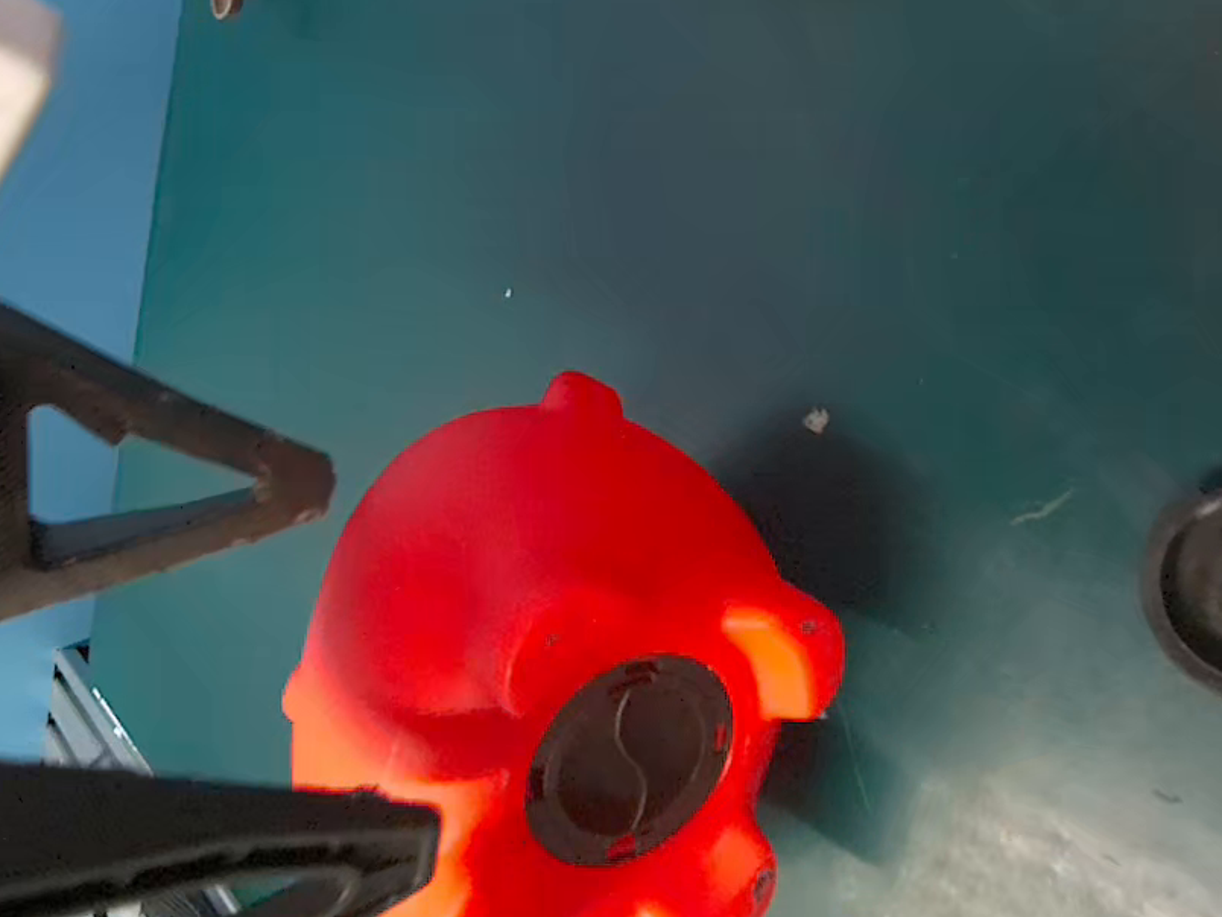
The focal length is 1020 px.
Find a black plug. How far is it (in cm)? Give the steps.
Pixel: (629, 761)
Edge pixels: (544, 846), (714, 675)
Apparent span = √((714 - 544)² + (846 - 675)²) = 241 px
Real span ≈ 4.3 cm
Depth = focal length × real span / apparent span = 1020 × 4.3 / 241 = 18.2 cm
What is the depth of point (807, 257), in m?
0.252
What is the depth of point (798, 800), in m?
0.241
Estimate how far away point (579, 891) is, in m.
0.189
